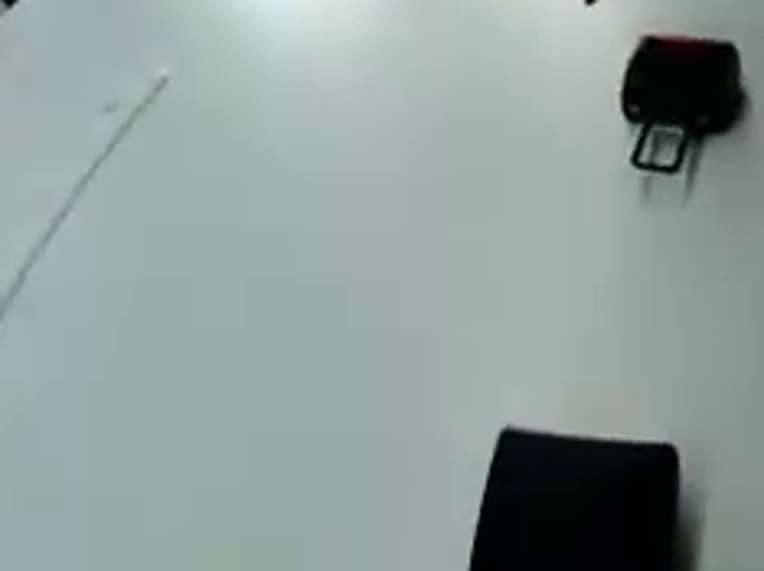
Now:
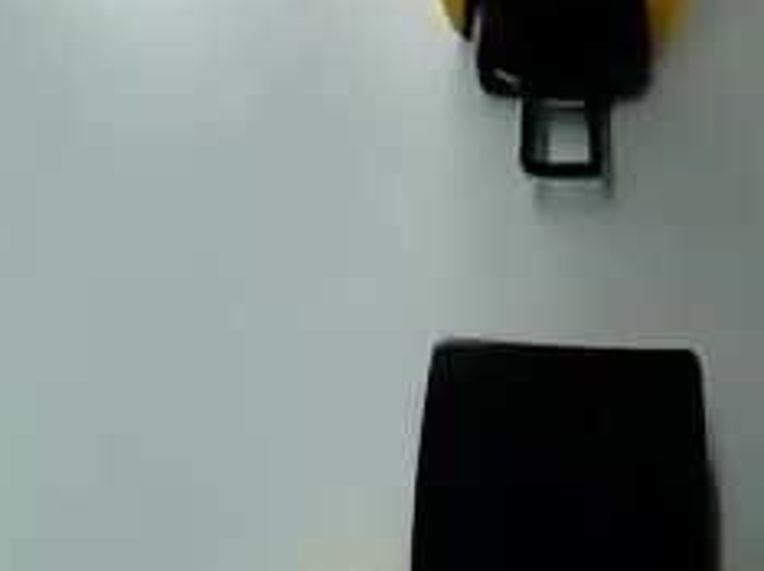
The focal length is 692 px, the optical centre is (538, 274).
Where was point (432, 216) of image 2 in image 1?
[530, 319]
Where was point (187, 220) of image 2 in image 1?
[348, 307]
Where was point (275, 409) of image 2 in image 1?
[404, 450]
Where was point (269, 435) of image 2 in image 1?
[398, 468]
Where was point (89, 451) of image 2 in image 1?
[264, 469]
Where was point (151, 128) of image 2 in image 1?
[320, 230]
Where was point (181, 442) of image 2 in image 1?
[334, 467]
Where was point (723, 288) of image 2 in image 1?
[738, 385]
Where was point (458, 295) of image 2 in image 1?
[542, 379]
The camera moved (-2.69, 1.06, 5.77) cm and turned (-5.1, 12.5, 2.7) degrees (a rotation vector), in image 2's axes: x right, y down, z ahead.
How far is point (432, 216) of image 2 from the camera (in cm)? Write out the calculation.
Match in image 1: (530, 319)
Lens distortion: small
Without the rotation = (530, 319) rotated by (5.1, -12.5, -2.7) degrees = (377, 261)
Disparity in x = 377 − 432 = -55 px
Pixels from centre = 377 − 538 = -161 px
Depth = (focal length × move right − pixels from centre × move ahead) / disparity = (692 × (-2.69) − (-161) × 5.77) / (-55) = (-1861.48 − (-928.97)) / (-55) = -932.51 / (-55) = 17.0 cm
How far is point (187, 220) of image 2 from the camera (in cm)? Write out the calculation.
Match in image 1: (348, 307)
Lens distortion: too large to triangulate
Depth by eye ≈ 17.3 cm
